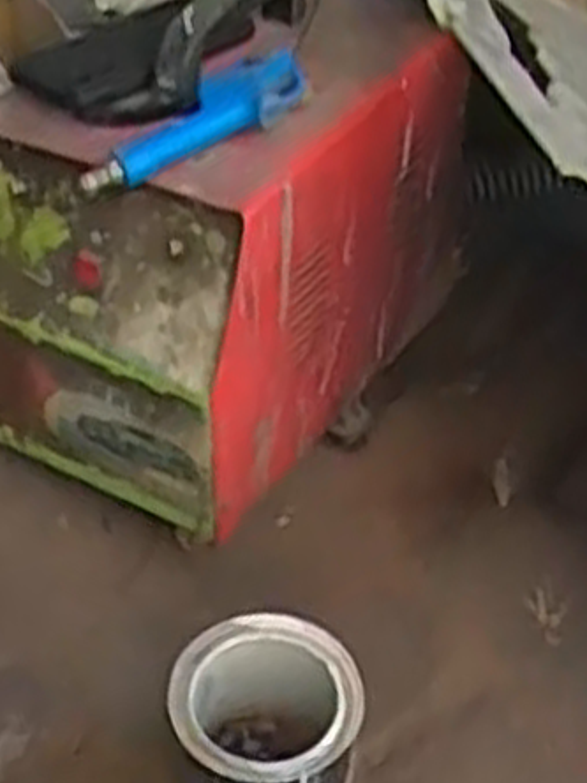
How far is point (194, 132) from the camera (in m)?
0.810
